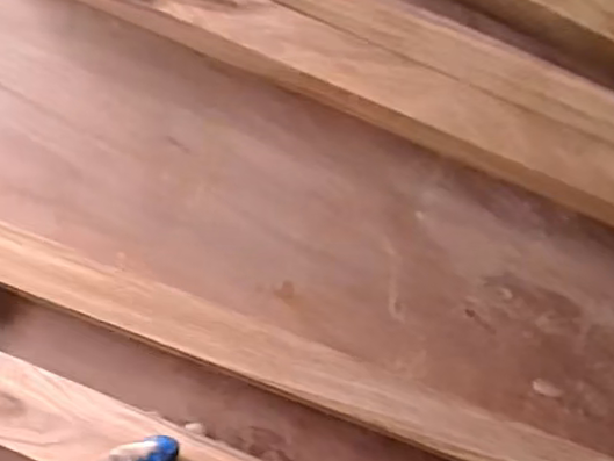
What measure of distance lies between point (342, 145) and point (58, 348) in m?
0.292

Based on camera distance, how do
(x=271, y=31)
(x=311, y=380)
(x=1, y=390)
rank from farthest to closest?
(x=271, y=31) > (x=311, y=380) > (x=1, y=390)

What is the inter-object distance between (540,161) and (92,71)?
0.379 metres

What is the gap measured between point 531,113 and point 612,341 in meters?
0.206

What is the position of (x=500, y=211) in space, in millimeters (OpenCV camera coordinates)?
(165, -13, 702)

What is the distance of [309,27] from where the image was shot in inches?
25.71

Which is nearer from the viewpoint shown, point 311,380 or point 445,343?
point 311,380

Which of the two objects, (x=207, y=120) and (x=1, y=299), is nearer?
(x=1, y=299)

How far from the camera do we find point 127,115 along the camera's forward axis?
2.158 feet

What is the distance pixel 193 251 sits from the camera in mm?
640

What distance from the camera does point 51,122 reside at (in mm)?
648

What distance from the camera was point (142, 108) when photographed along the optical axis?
66.1 cm

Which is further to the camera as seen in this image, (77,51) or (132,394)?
(77,51)

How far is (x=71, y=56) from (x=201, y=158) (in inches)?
5.54

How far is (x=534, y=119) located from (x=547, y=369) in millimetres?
209

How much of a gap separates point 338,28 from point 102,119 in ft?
0.672

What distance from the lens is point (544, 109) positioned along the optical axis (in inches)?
26.37

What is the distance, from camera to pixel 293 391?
0.581 meters

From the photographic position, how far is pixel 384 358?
0.639 meters

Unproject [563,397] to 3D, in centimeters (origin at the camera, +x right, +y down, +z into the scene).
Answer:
(21.6, 14.3, 66.7)

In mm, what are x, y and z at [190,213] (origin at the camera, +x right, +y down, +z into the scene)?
(-98, -13, 646)

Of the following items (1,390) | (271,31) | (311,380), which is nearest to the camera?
(1,390)

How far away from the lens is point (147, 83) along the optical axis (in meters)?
0.667
